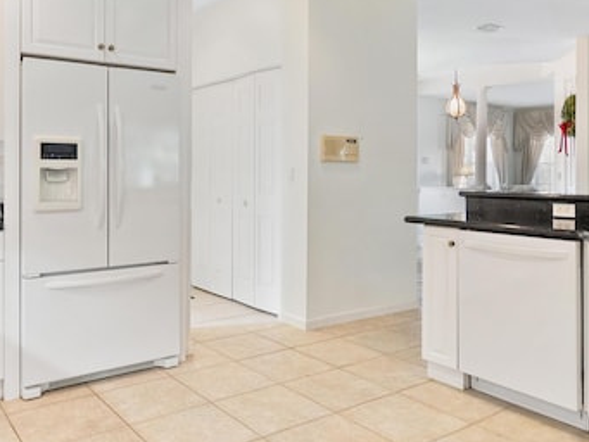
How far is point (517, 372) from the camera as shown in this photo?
2.88 meters

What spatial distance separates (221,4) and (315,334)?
114 inches

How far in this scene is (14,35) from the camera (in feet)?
8.78

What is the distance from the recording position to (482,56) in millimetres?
7798

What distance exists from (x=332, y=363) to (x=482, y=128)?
6165 millimetres

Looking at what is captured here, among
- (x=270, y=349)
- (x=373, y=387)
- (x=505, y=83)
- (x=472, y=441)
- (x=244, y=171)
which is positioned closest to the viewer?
(x=472, y=441)

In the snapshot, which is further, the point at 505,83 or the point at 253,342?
the point at 505,83

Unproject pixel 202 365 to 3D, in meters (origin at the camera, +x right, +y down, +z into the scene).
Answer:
(-0.55, 0.84, 3.45)

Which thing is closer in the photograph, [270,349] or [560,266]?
[560,266]

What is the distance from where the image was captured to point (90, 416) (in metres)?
2.72

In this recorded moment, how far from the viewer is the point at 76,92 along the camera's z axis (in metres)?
2.86

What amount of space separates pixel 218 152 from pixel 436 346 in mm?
2623

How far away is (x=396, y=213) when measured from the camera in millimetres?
4771

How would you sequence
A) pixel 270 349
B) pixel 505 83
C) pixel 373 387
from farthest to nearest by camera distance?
pixel 505 83
pixel 270 349
pixel 373 387

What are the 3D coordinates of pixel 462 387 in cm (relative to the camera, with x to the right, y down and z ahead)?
(86, 86, 320)

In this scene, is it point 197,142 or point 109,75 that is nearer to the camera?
point 109,75

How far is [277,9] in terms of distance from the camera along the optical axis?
169 inches

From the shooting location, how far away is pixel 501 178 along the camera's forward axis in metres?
12.3

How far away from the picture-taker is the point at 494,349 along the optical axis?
9.71 ft

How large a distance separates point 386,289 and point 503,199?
1737 millimetres

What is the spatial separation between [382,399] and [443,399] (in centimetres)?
30

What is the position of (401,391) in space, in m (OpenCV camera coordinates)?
(0.55, 0.88, 3.17)

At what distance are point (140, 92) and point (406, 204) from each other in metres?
2.57
